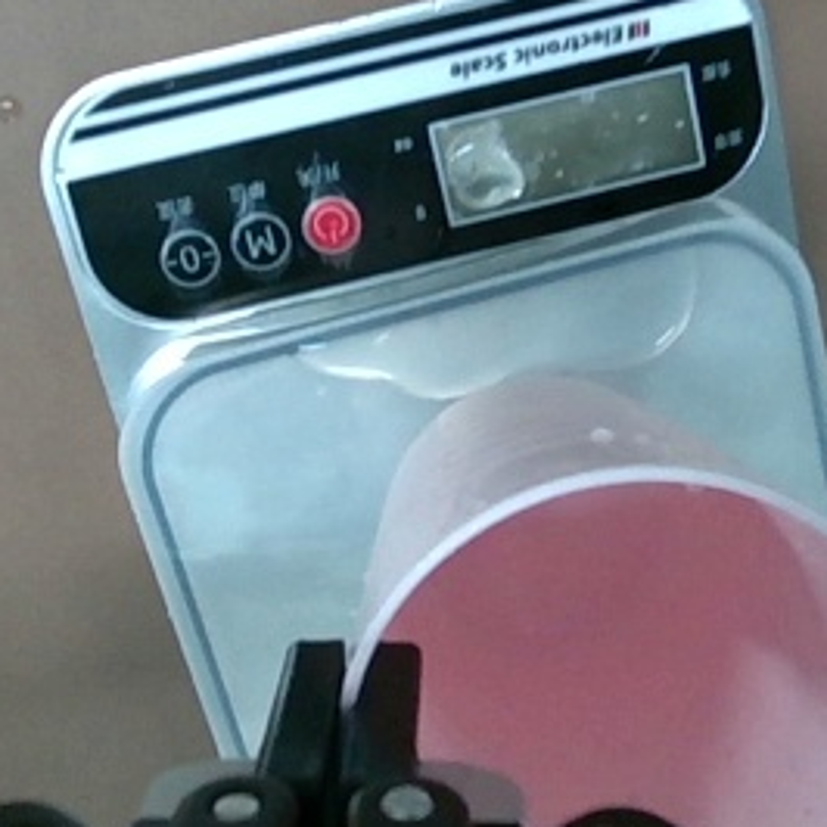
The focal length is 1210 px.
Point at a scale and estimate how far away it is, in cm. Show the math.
Location: (331, 231)
Endpoints: (120, 430), (798, 246)
Size in the image = √((798 − 120)² + (430 − 246)²) = 703 px
Real size ≈ 14.3 cm
Depth = focal length × real size / size in the image = 1210 × 14.3 / 703 = 24.6 cm
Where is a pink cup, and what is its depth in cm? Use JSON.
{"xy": [648, 635], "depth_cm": 21.6}
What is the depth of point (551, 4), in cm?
24.7
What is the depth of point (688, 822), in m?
0.18
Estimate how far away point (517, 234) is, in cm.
25.3
